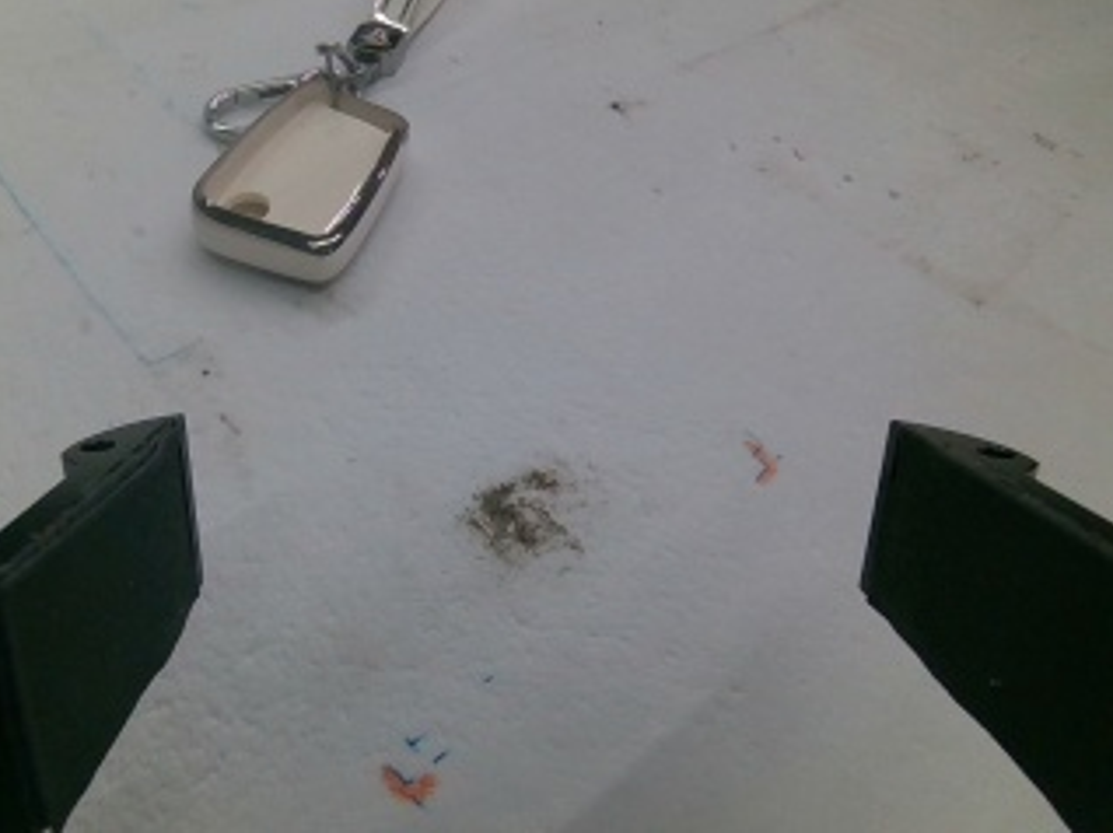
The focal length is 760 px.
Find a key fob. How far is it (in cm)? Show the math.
Pixel: (292, 190)
Edge pixels: (231, 146), (375, 218)
Span in pixels = sqrt((375 - 231)^2 + (218 - 146)^2) = 161 px
Actual span ≈ 4.2 cm
Distance = focal length * actual span / span in pixels = 760 * 4.2 / 161 = 19.8 cm
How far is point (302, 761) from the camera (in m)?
0.123
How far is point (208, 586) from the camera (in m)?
0.139
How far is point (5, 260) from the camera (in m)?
0.185
